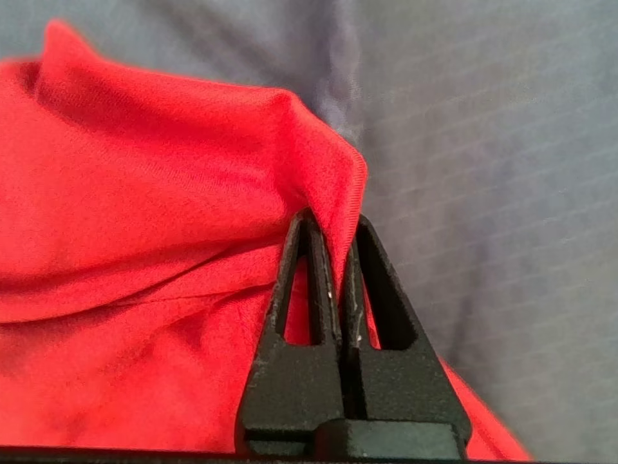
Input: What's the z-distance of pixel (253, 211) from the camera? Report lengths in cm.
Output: 12.5 cm
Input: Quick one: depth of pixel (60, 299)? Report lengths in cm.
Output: 13.0 cm
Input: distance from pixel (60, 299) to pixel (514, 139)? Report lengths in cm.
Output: 15.8 cm
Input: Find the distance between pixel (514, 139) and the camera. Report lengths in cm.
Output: 14.0 cm
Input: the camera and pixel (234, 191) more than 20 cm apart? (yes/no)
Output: no
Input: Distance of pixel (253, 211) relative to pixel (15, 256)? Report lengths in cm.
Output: 7.5 cm
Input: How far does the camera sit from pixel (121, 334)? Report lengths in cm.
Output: 13.1 cm
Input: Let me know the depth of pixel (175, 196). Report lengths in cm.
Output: 12.1 cm
